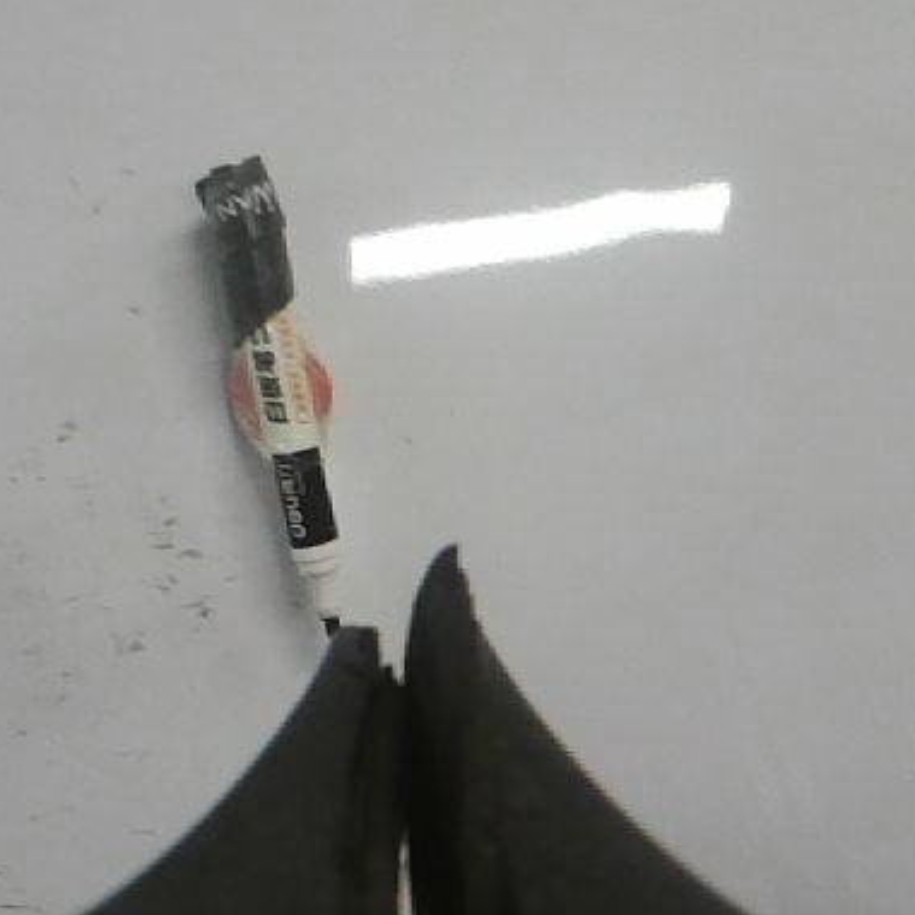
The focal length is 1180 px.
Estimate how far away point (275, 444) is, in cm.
33.2
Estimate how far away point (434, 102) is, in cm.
34.8
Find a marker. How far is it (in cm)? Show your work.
Location: (280, 386)
Endpoints: (217, 170), (341, 610)
Span in the image = sqrt((341 - 217)**2 + (610 - 170)**2) = 457 px
Real span ~ 12.9 cm
Depth = focal length * real span / span in the image = 1180 * 12.9 / 457 = 33.3 cm
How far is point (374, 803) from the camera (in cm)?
9.3
